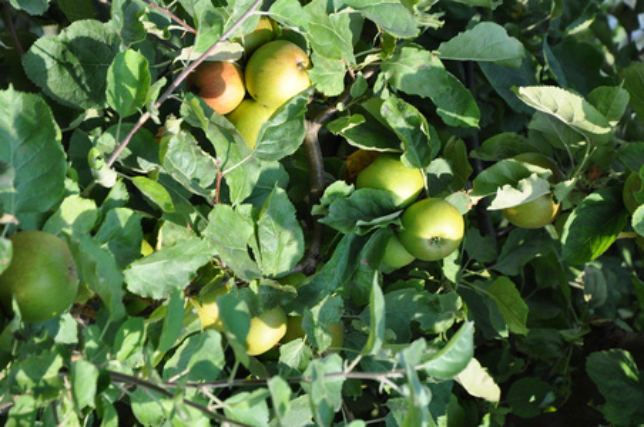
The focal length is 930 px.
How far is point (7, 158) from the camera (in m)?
0.70
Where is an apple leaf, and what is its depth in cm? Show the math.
Location: (74, 63)
Endpoints: (42, 87), (116, 34)
Apparent size = sqrt((116 - 42)^2 + (87 - 34)^2) = 91 px
Actual size: about 8.3 cm
Distance from the camera = focal length * actual size / apparent size = 930 * 8.3 / 91 = 84.8 cm
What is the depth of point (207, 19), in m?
0.80
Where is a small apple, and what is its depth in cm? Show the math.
Location: (540, 204)
Endpoints: (529, 227), (544, 155)
Apparent size = sqrt((544 - 529)^2 + (227 - 155)^2) = 74 px
Actual size: about 7.1 cm
Distance from the camera = focal length * actual size / apparent size = 930 * 7.1 / 74 = 89.2 cm
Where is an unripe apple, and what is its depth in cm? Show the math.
Location: (277, 73)
Endpoints: (254, 97), (299, 47)
Apparent size = sqrt((299 - 254)^2 + (97 - 47)^2) = 67 px
Actual size: about 6.2 cm
Distance from the camera = focal length * actual size / apparent size = 930 * 6.2 / 67 = 86.1 cm
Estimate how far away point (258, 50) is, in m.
0.87
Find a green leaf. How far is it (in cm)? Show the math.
Location: (432, 84)
Endpoints: (391, 56), (478, 120)
Apparent size = sqrt((478 - 391)^2 + (120 - 56)^2) = 108 px
Actual size: about 10.1 cm
Distance from the camera = focal length * actual size / apparent size = 930 * 10.1 / 108 = 87.0 cm
